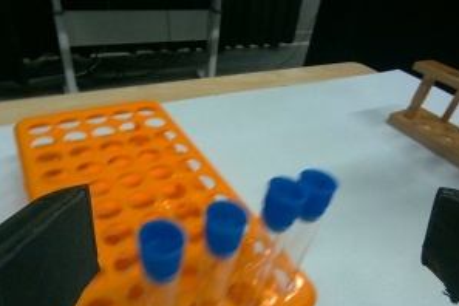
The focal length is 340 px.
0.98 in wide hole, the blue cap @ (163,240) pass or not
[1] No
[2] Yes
2
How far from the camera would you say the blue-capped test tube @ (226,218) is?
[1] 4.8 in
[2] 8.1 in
1
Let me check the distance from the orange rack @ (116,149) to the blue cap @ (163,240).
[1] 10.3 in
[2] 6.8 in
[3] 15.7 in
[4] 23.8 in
2
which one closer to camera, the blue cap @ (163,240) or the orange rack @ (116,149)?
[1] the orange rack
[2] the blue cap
2
